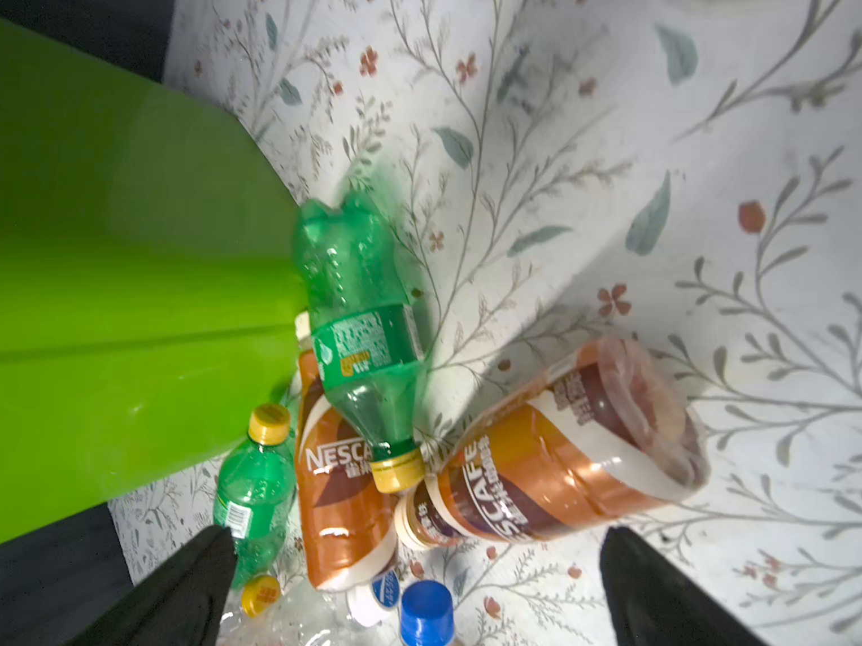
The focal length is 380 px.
To make space for a caption beside the green bottle at pixel x=359, y=328, away from the brown coffee bottle at pixel x=558, y=463, should the image be padded on the right or left edge? Answer: Left
Using pixel coordinates with the origin at the top-left corner, does the green bottle at pixel x=359, y=328 have a larger x value than the brown coffee bottle at pixel x=558, y=463? Answer: No
If you set aside whichever of the green bottle at pixel x=359, y=328 and the brown coffee bottle at pixel x=558, y=463 is farther from the camera, is the brown coffee bottle at pixel x=558, y=463 what remains? Answer: Yes
